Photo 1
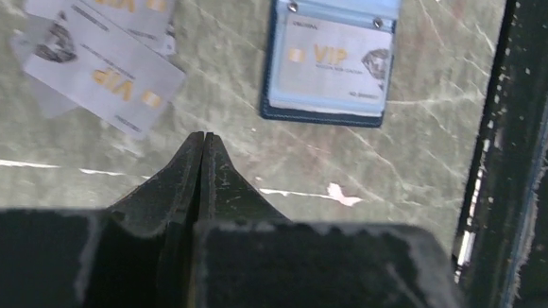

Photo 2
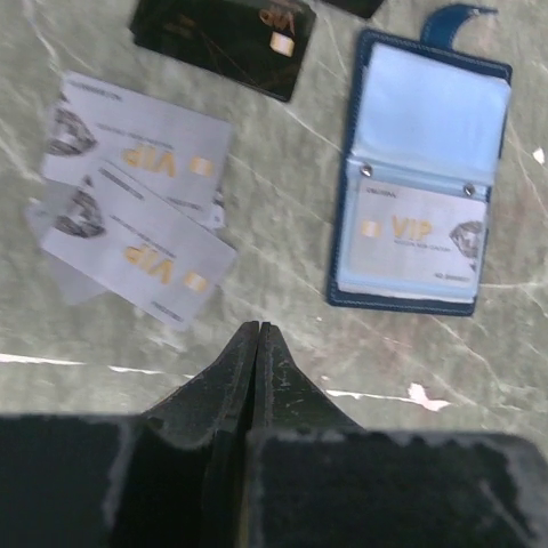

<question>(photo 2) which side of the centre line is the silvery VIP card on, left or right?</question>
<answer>left</answer>
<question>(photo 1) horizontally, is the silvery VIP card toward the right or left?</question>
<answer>left</answer>
